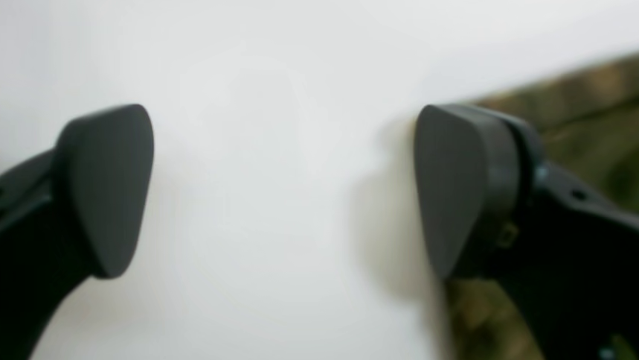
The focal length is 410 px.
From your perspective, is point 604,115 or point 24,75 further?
point 24,75

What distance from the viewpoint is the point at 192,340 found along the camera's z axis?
242 mm

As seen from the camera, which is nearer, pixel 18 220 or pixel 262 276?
pixel 18 220

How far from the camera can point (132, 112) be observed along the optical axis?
0.093 metres

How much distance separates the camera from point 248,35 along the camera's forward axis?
22.9 cm

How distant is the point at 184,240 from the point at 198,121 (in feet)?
0.237

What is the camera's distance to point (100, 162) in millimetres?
79

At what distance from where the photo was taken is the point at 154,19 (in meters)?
0.243

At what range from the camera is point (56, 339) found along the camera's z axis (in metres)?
0.266

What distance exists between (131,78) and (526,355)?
0.874 ft

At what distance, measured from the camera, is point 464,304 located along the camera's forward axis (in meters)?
0.207

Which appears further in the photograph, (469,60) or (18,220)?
(469,60)

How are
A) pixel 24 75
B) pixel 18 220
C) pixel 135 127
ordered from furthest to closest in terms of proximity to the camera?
pixel 24 75, pixel 135 127, pixel 18 220

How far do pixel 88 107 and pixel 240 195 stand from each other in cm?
12.3

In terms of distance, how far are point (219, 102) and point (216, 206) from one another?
0.201ft

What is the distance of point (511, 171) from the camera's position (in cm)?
7.2

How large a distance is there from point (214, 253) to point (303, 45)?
130mm

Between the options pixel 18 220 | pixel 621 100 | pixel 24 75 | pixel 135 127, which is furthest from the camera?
pixel 24 75

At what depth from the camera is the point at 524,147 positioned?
0.074 meters

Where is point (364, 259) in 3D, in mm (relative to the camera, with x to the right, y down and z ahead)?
(23, 42, 218)

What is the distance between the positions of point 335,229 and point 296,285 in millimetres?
38

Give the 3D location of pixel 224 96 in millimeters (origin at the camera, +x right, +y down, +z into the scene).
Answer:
(-56, -49, 233)

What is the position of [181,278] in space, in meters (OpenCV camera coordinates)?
(-0.084, 0.059, 0.243)
